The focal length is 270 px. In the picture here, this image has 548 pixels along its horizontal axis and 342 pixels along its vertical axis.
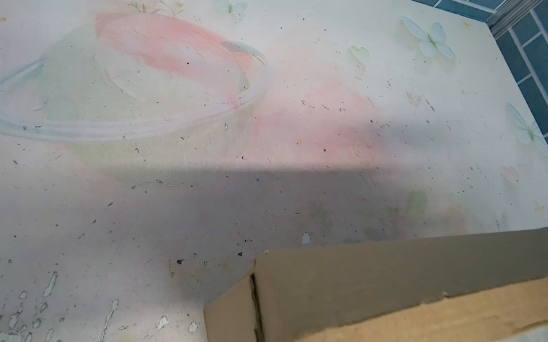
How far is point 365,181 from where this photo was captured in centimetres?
33.4

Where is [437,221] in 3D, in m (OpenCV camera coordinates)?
(0.207, 0.062, 0.350)

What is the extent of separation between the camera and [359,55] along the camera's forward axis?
433mm

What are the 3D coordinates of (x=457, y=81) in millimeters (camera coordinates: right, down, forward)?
(317, -142, 507)

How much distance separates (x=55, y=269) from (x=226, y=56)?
26.3 cm

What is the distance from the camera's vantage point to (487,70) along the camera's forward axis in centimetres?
56.1

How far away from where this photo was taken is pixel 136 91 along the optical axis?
0.901 feet

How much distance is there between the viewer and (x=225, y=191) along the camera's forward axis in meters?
0.264

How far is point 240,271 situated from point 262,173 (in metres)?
0.096

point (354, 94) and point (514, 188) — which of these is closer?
point (354, 94)

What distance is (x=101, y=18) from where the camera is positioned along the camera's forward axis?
296 mm

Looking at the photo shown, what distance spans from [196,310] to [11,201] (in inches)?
6.32

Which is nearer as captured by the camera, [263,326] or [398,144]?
[263,326]

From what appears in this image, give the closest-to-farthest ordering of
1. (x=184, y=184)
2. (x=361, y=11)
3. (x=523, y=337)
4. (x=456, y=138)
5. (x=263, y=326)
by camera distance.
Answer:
(x=263, y=326) → (x=184, y=184) → (x=523, y=337) → (x=456, y=138) → (x=361, y=11)

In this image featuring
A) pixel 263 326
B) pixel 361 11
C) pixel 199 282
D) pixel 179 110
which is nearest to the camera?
pixel 263 326

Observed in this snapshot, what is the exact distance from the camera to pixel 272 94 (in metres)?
0.337

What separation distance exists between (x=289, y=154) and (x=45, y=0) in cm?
28.2

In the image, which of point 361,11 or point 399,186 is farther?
point 361,11

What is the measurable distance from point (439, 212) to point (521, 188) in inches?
7.92

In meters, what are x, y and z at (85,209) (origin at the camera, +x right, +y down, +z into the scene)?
(-0.153, 0.030, 0.214)

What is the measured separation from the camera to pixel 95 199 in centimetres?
22.0

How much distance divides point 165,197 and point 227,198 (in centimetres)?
5.6

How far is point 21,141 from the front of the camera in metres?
0.219
